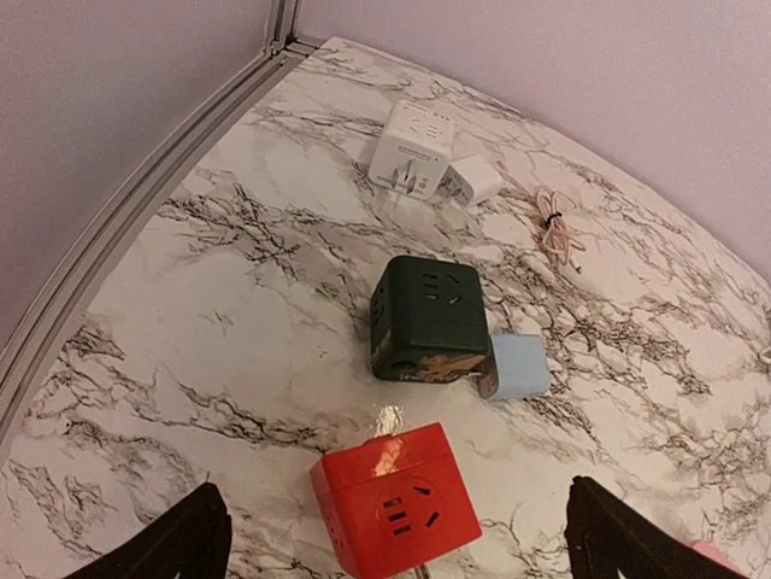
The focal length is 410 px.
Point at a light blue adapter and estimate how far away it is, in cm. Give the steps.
Pixel: (518, 367)
Endpoints: (515, 334), (515, 398)
Apparent size = 398 − 334 = 64 px
Real size ≈ 4.2 cm
Distance from the camera = focal length × real size / apparent size = 410 × 4.2 / 64 = 26.9 cm
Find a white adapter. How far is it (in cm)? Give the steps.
Pixel: (411, 147)
Endpoints: (378, 137), (449, 164)
Apparent size = √((449 − 378)² + (164 − 137)²) = 76 px
Real size ≈ 5.8 cm
Distance from the camera = focal length × real size / apparent size = 410 × 5.8 / 76 = 31.3 cm
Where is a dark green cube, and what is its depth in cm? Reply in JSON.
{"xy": [428, 317], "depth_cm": 21.3}
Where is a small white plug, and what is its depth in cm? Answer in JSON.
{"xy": [475, 179], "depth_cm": 33.5}
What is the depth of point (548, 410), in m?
0.27
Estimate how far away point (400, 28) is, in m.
0.45
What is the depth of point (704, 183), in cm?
48.6
